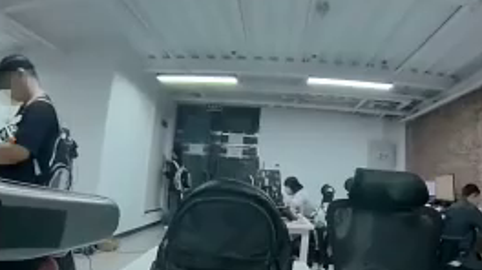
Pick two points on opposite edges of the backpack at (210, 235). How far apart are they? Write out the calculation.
Real size ≈ 27.1 cm
Endpoints: (163, 237), (287, 232)
Size in the image = sqrt((287 - 163)^2 + (237 - 232)^2) = 124 px
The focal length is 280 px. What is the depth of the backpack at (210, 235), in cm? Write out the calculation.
Depth = focal length * real size / size in the image = 280 * 27.1 / 124 = 61.2 cm
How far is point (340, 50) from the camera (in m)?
3.43
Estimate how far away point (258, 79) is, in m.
4.43
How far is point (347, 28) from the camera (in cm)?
288.0
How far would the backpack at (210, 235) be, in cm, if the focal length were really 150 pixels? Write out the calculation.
Depth = focal length * real size / size in the image = 150 * 27.1 / 124 = 32.8 cm
